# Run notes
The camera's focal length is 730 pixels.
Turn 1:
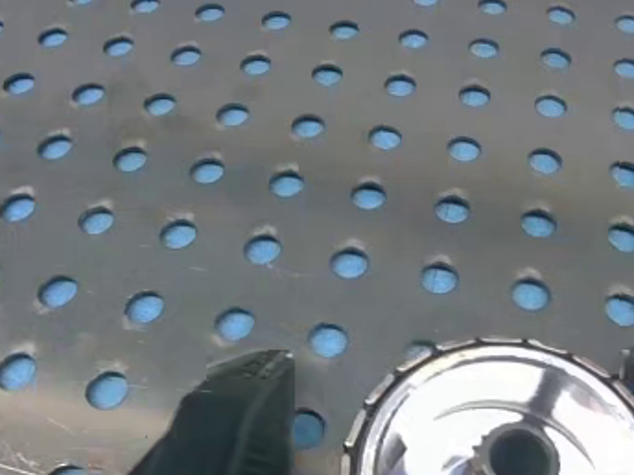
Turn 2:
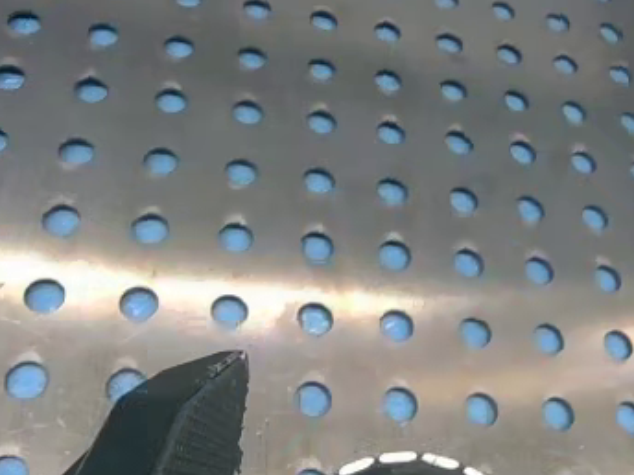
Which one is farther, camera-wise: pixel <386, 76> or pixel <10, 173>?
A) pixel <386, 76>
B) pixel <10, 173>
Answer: A)
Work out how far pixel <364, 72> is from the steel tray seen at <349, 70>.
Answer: 0.4 centimeters.
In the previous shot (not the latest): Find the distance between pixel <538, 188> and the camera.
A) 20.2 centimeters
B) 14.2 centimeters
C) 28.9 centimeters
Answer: B)
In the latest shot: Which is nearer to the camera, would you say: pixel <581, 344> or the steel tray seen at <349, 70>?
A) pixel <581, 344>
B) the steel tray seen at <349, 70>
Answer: A)
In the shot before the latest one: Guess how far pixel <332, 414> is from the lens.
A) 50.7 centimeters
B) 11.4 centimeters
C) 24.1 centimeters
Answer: B)
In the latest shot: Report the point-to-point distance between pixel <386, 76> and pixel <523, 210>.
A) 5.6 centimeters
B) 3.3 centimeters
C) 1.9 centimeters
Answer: A)
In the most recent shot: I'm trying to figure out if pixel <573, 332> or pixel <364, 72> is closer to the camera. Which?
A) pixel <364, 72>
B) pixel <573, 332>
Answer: B)
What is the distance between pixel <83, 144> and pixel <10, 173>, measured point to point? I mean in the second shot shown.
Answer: 1.9 centimeters.
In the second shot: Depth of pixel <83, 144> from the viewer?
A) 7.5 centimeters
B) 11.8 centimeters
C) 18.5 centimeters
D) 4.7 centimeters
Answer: C)
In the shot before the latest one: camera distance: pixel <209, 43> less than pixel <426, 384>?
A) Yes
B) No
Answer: B)
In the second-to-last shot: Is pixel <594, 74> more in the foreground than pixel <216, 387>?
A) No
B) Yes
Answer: A)
